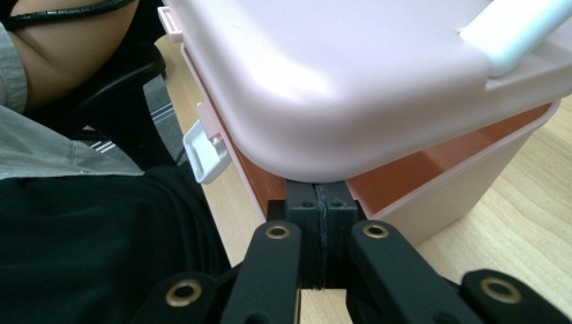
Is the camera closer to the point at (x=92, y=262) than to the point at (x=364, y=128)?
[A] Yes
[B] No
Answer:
B
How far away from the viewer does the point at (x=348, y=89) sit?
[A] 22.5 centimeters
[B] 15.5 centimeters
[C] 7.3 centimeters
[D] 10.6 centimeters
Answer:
C
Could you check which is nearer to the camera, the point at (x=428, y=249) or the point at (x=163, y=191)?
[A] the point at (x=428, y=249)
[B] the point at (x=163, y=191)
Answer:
A
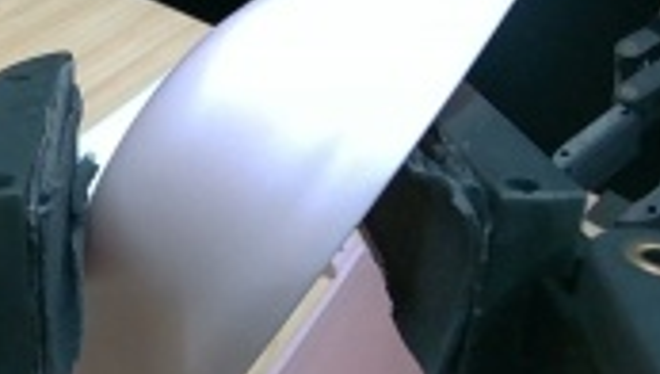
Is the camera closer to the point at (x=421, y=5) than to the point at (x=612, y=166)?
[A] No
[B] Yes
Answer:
B
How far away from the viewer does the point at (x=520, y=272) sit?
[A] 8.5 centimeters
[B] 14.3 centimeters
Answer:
A
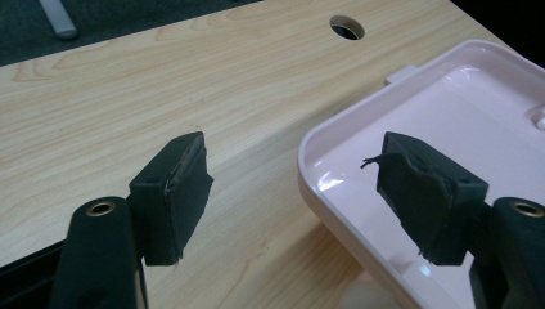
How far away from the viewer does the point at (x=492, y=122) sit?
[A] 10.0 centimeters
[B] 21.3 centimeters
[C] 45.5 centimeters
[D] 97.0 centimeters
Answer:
B
